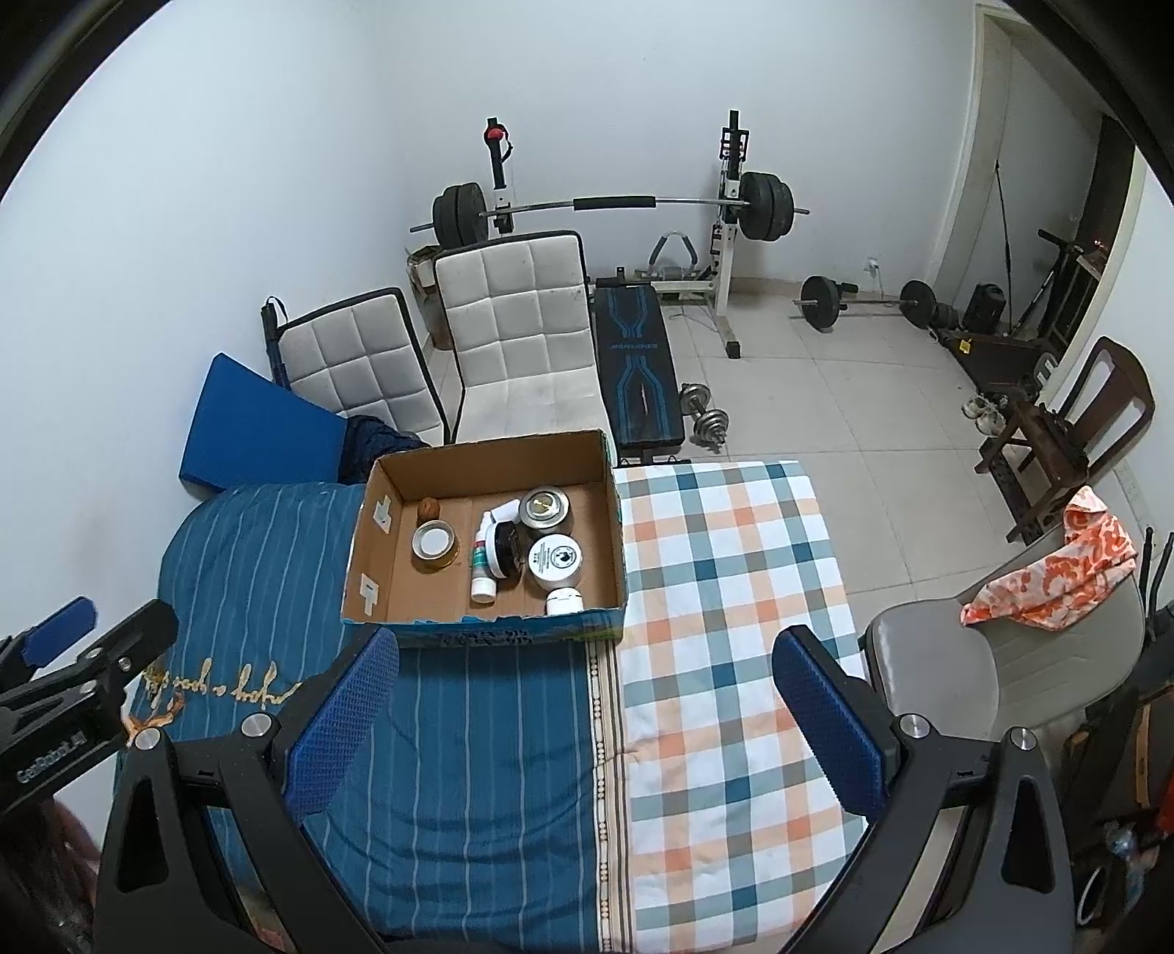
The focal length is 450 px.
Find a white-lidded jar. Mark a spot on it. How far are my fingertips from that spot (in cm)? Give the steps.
Where the fingertips would meet: at (587, 622), depth ≈ 12.9 cm
White-lidded jar: at (555, 559), depth ≈ 55.3 cm
Forward = object depth - fingertip depth = 55.3 - 12.9 = 42.4 cm
Right of the fingertips ≈ -3.6 cm
Down from the fingertips ≈ 4.0 cm
Total distance = √(forward² + right² + down²) = √(42.4² + (-3.6)² + 4.0²) = 42.7 cm
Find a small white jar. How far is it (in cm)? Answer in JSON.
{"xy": [563, 601], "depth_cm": 53.8}
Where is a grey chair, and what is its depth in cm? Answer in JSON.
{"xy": [954, 660], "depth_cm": 67.8}
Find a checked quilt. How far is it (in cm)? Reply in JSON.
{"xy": [720, 601], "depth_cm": 54.8}
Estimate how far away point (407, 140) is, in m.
1.429
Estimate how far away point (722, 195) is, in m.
1.531
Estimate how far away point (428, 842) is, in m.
0.393
